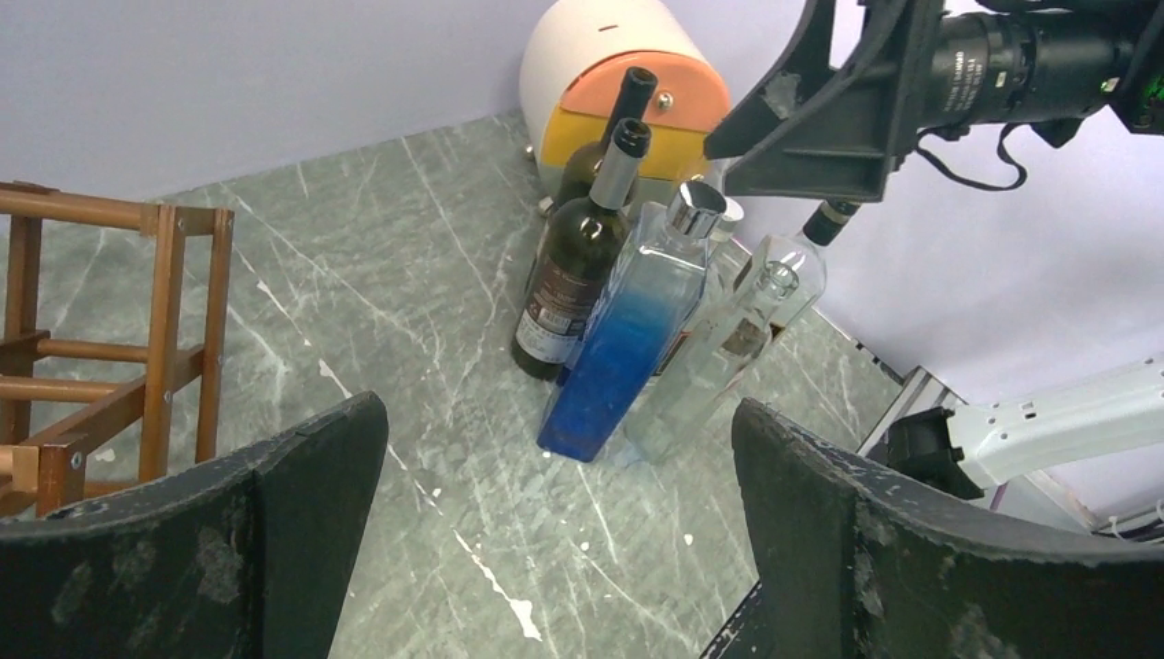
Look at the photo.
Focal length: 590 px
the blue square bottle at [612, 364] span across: 5.9 cm
